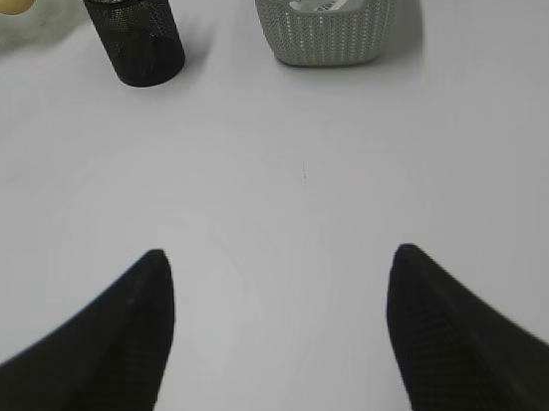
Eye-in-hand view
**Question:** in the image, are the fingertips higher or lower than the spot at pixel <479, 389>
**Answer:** higher

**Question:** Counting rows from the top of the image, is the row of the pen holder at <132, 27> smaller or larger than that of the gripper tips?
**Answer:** smaller

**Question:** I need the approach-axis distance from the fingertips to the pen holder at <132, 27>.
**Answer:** approx. 38.7 centimetres

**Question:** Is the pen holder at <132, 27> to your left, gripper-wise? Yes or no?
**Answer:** yes

